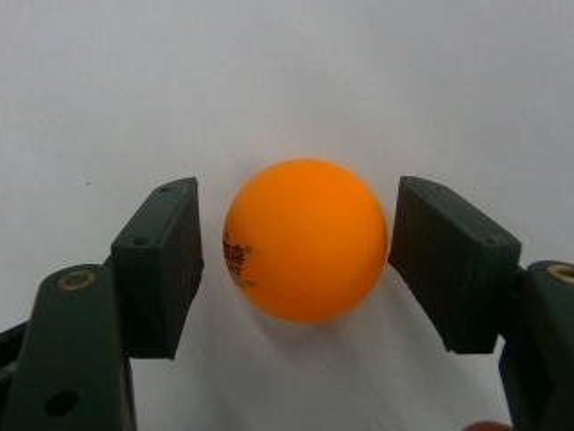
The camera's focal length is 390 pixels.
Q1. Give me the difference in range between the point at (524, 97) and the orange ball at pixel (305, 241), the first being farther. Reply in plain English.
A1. By about 44 millimetres.

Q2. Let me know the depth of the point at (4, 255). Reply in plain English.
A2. About 118 millimetres.

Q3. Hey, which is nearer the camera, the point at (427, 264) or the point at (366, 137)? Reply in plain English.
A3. the point at (427, 264)

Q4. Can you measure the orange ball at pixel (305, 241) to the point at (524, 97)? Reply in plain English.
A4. About 93 millimetres.

